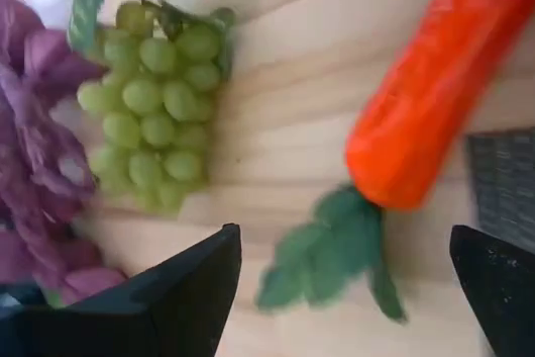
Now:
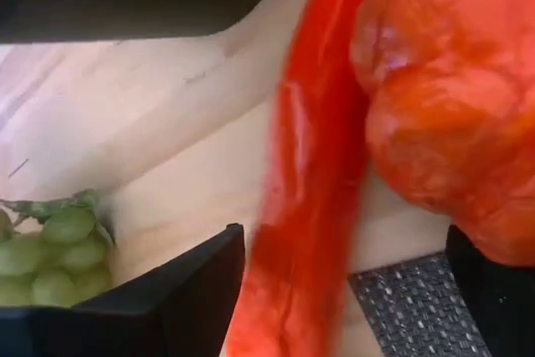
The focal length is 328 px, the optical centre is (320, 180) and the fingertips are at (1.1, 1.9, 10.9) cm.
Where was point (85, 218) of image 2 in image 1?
[215, 39]
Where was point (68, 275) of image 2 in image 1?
[191, 89]
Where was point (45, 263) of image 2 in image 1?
[176, 71]
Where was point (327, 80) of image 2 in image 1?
out of view
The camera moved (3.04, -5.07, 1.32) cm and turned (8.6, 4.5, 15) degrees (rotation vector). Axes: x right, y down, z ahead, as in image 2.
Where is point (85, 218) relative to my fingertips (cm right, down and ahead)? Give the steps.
In image 1: (215, 39)
Lens distortion: small
With the camera's turn undone = (215, 39) rotated by (-8.6, -4.5, -15) degrees = (165, 124)
Disparity in y = 124 − 218 = -94 px
Pixels from centre = 124 − 180 = -56 px
Depth = (focal length × move down − pixels from centre × move ahead) / disparity = (328 × (-5.07) − (-56) × 1.32) / (-94) = (-1662.96 − (-73.92)) / (-94) = -1589.04 / (-94) = 16.9 cm
Right of the camera ≈ -12.3 cm
Down from the camera ≈ 2.0 cm
From the fingertips = (right, down, depth) − fingertips = (-12.3, 2.0, 16.9) − (1.1, 1.9, 10.9) = (-13.4, 0.1, 6.0) cm
Would closing now pinch that exact spot? no
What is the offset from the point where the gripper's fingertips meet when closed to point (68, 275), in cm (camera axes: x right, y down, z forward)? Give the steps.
In image 1: (191, 89)
Lens distortion: small
With the camera's turn undone = (191, 89) rotated by (-8.6, -4.5, -15) degrees = (150, 177)
Disparity in y = 177 − 275 = -98 px
Pixels from centre = 177 − 180 = -3 px
Depth = (focal length × move down − pixels from centre × move ahead) / disparity = (328 × (-5.07) − (-3) × 1.32) / (-98) = (-1662.96 − (-3.96)) / (-98) = -1659 / (-98) = 16.9 cm
Right of the camera ≈ -13.2 cm
Down from the camera ≈ 4.9 cm
From the fingertips = (right, down, depth) − fingertips = (-13.2, 4.9, 16.9) − (1.1, 1.9, 10.9) = (-14.3, 3.0, 6.0) cm
Would closing now pinch that exact spot? no
